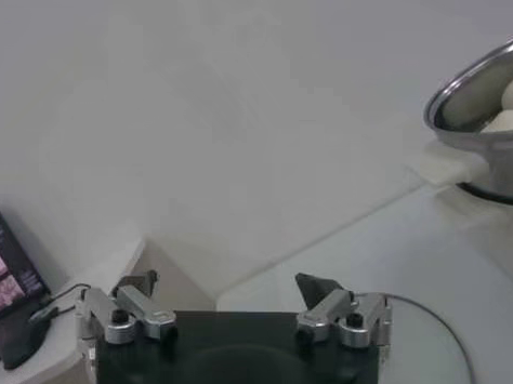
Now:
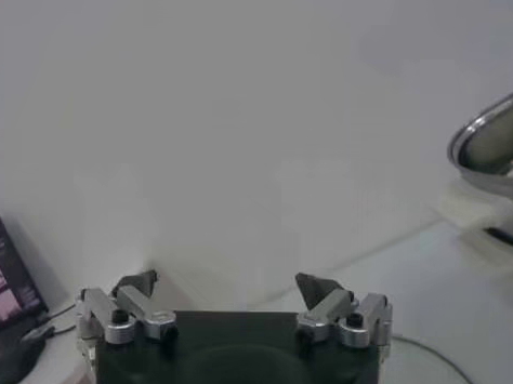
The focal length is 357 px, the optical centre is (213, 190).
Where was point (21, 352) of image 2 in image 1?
[27, 333]
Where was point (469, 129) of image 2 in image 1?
[445, 92]
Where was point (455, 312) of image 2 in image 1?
[437, 268]
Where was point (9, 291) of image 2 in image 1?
[11, 277]
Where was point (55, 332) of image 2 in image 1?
[59, 312]
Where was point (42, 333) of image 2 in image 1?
[47, 314]
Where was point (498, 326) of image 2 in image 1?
[476, 277]
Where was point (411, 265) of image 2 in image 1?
[397, 228]
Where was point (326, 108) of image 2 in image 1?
[310, 80]
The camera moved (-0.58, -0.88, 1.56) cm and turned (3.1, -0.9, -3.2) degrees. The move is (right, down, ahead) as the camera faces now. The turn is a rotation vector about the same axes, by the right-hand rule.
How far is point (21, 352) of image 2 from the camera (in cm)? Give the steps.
In image 1: (27, 333)
Lens distortion: small
With the camera's turn undone = (27, 333) rotated by (-3.1, 0.9, 3.2) degrees = (22, 344)
Disparity in y = 344 − 352 = -8 px, too small to triangulate
Depth by eye ≈ 53.8 cm
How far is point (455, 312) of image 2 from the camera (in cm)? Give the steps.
In image 1: (437, 268)
Lens distortion: small
With the camera's turn undone = (437, 268) rotated by (-3.1, 0.9, 3.2) degrees = (443, 302)
Disparity in x = 443 − 455 = -12 px
Pixels from centre = 443 − 213 = 230 px
Depth = (focal length × move right − pixels from centre × move ahead) ÷ disparity = (357 × (-0.58) − 230 × 1.56) ÷ (-12) = (-207.06 − 358.8) ÷ (-12) = -565.86 ÷ (-12) = 47.2 cm
